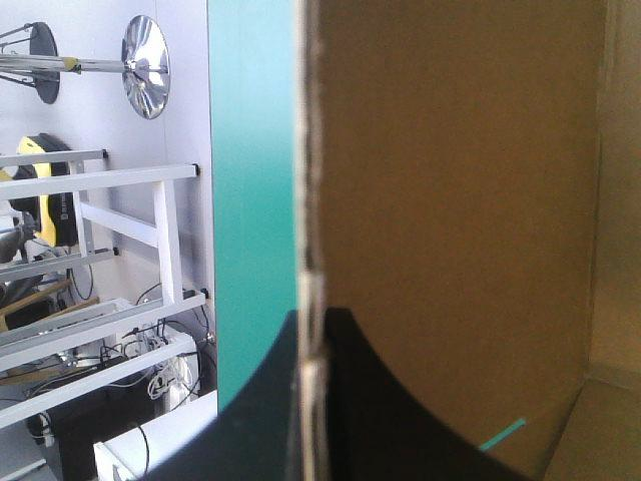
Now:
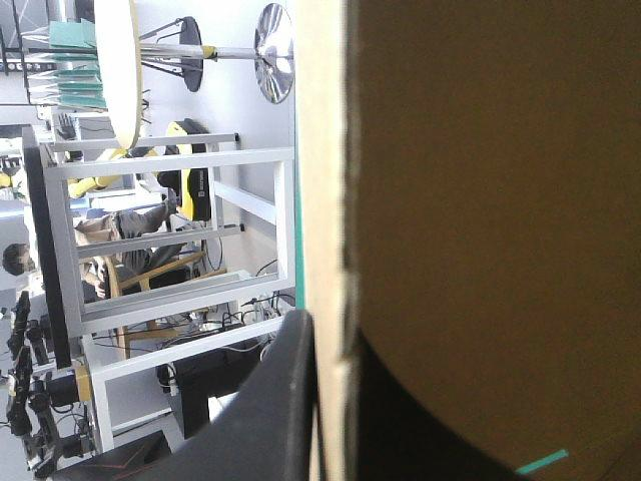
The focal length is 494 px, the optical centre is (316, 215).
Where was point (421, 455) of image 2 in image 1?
on the gripper
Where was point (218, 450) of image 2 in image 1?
on the gripper
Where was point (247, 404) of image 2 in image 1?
on the gripper
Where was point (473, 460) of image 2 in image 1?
on the gripper
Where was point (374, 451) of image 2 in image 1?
on the gripper
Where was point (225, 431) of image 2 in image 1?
on the gripper
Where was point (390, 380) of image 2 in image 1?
on the gripper
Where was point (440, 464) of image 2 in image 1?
on the gripper
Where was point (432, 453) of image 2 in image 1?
on the gripper
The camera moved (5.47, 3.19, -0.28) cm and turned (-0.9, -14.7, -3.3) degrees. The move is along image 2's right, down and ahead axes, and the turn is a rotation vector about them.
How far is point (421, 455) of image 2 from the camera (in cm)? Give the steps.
Match in image 1: it moves with the camera, so can't triangulate
Depth ≈ 6.3 cm
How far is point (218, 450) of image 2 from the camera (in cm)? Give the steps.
Match in image 1: it moves with the camera, so can't triangulate
Depth ≈ 6.5 cm
